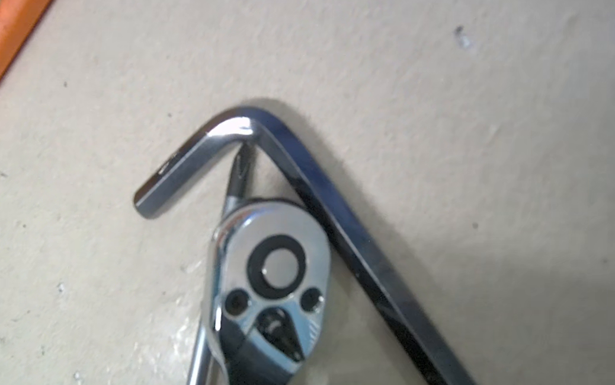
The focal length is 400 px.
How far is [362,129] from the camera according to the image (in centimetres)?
9.7

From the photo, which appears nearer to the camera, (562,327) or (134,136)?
(562,327)

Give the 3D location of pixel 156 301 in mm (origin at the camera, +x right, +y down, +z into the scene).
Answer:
(-44, 29, 109)

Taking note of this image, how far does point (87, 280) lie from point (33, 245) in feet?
0.08

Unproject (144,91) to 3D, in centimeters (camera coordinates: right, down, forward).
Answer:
(-4.8, -2.7, 11.2)

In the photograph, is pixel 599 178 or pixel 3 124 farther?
pixel 3 124

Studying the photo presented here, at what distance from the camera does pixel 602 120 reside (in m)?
0.09

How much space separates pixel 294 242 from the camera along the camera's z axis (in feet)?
0.28

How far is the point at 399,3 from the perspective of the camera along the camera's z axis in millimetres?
96

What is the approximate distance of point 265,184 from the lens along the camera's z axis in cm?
10.3

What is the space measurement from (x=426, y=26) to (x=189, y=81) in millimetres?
61

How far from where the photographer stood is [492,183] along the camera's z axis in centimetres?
9.1

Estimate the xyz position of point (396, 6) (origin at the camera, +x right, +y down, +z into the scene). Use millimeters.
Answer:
(20, -40, 96)

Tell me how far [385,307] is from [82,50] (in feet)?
0.36

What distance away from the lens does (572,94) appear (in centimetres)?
8.8

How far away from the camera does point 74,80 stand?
0.12 m

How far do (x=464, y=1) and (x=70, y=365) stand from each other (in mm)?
142

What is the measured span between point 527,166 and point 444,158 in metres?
0.02

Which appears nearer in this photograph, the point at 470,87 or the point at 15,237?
the point at 470,87

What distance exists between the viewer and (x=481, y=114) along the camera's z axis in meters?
0.09
